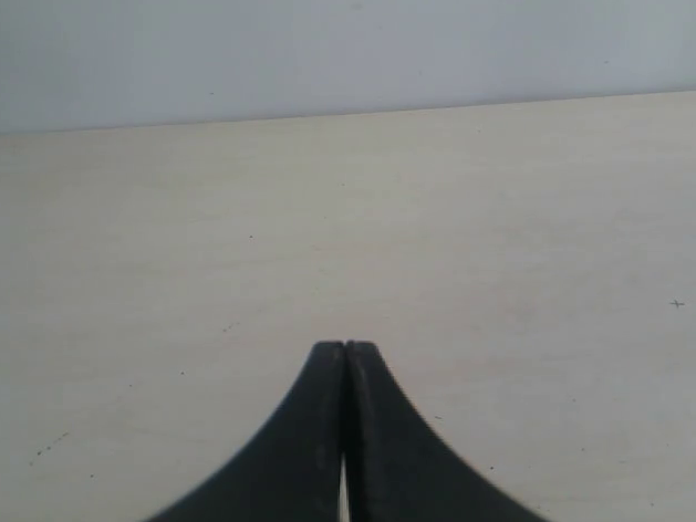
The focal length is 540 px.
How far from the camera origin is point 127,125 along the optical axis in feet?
2.090

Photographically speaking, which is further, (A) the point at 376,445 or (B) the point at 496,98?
(B) the point at 496,98

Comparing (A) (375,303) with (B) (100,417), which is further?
(A) (375,303)

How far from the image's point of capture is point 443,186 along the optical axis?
52.8 cm

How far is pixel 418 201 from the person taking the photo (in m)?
0.506

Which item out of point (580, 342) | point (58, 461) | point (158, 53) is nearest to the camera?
point (58, 461)

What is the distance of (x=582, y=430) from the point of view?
12.36 inches

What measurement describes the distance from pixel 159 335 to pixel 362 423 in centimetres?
31.5

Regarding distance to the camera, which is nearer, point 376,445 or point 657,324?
point 376,445

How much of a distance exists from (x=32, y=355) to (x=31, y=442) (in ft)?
0.230

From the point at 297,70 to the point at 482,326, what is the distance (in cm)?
39.7

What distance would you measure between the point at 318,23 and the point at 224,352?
0.404 metres

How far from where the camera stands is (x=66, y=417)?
0.320m

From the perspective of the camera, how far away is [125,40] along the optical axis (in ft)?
1.875

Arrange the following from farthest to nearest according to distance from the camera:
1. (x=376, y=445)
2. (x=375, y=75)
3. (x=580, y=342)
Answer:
(x=375, y=75)
(x=580, y=342)
(x=376, y=445)

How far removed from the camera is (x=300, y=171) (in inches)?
21.73

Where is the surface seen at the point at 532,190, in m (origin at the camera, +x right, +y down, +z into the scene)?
(0.177, -0.068, 0.523)

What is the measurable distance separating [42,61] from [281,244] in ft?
1.164

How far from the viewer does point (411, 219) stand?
482 millimetres

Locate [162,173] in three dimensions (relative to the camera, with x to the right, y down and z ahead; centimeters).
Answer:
(-18.8, -8.9, 55.0)

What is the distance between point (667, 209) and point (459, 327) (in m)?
0.260

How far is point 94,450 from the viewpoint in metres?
0.304

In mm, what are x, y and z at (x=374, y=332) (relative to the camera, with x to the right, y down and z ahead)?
(18, 48, 373)
